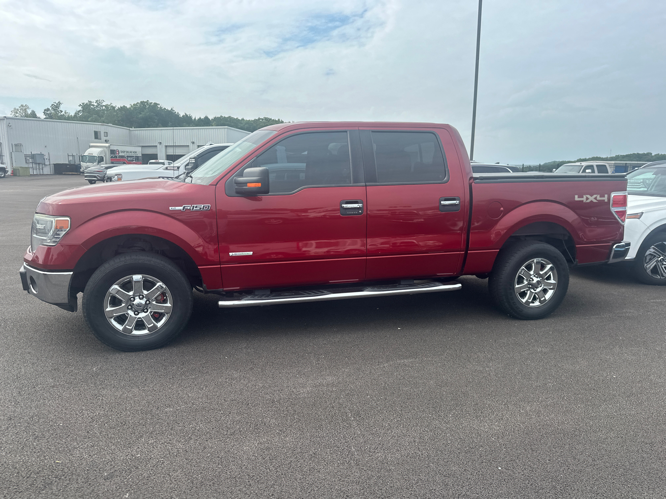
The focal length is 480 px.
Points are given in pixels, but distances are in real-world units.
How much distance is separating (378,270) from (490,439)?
85.1 inches

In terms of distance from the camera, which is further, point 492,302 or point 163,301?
point 492,302

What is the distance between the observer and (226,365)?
4.04 m

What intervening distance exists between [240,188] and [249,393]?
180cm

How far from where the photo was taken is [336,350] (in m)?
4.37

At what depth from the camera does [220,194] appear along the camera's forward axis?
14.3 ft

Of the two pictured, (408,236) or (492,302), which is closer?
(408,236)

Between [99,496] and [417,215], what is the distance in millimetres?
3491

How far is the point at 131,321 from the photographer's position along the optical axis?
4.25 m

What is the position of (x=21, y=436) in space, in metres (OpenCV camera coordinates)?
(-1.90, 1.14, 2.94)

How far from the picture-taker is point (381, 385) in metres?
3.68

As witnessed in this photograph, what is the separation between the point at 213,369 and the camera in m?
3.96

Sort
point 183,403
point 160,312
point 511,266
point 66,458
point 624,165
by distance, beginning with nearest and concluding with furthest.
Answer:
1. point 66,458
2. point 183,403
3. point 160,312
4. point 511,266
5. point 624,165

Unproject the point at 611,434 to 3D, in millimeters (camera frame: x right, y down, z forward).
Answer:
(1754, 1169, 3025)

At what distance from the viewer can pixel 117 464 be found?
2.68 m

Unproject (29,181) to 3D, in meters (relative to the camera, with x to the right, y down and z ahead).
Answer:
(-25.74, -5.80, 40.69)

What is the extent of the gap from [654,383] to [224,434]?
10.8ft

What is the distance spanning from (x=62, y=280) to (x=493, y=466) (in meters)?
3.66

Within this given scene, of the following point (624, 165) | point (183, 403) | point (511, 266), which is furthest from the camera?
point (624, 165)

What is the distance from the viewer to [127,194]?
425cm

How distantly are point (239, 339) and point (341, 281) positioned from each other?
1.14 metres

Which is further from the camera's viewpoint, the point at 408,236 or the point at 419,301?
the point at 419,301

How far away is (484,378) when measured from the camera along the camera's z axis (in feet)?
12.6
